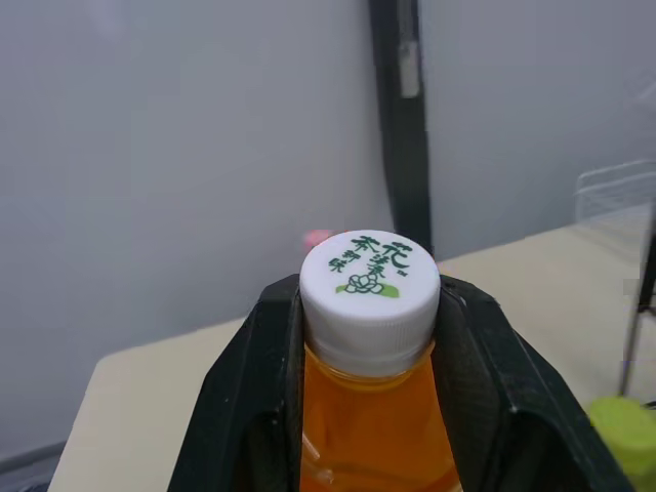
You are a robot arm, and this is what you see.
camera to the surface at (417,317) distance pls
a) 3 in
b) 2 in
a
At what distance from the camera does the surface at (442,298) appear?
a) 2 in
b) 3 in
b
What's the depth of the surface at (627,448) in this frame?
a) 15 in
b) 7 in
c) 1 in
d) 3 in
b
distance from camera to the surface at (486,330)?
a) 3 in
b) 2 in
a
Depth to the surface at (244,349), please.
a) 6 in
b) 4 in
c) 3 in
c
At what distance from the camera does the surface at (593,412) appear?
a) 7 in
b) 16 in
a
Measure the straight-line distance from the surface at (627,448) to the surface at (442,298).
a) 24 in
b) 10 in
c) 6 in
d) 15 in
c
In this photo, does the surface at (534,358) lie less than 5.5 in from the point the shot was taken from?
a) Yes
b) No
a
